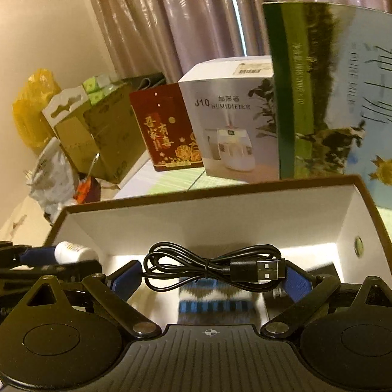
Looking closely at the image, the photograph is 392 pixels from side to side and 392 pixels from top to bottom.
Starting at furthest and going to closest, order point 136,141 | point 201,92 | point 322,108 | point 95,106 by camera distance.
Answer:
1. point 136,141
2. point 95,106
3. point 201,92
4. point 322,108

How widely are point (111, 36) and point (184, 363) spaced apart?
1812mm

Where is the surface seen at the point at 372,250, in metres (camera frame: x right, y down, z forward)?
(0.148, 0.043, 0.143)

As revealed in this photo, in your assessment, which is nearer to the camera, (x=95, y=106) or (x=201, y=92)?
(x=201, y=92)

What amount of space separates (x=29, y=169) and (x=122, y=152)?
0.78 metres

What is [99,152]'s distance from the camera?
0.94m

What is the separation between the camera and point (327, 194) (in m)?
0.19

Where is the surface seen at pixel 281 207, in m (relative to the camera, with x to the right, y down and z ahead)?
(0.083, 0.011, 0.209)

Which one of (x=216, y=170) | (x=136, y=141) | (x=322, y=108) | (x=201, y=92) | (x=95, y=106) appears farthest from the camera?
(x=136, y=141)

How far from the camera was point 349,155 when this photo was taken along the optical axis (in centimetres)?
23.4

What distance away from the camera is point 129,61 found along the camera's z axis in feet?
4.49

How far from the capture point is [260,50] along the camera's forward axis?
967 millimetres

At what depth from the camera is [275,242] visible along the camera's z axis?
25.2 cm

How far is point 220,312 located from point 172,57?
1363mm

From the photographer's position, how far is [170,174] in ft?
1.41

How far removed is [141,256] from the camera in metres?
0.31

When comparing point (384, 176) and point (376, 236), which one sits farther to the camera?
point (384, 176)

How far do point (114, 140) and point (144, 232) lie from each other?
870 mm

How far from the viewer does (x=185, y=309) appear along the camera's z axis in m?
0.22

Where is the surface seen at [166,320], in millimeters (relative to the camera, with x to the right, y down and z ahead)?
(-37, 147, 239)

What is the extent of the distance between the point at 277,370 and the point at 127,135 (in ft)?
3.83

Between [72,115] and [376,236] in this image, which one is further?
[72,115]

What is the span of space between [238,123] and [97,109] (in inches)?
32.79
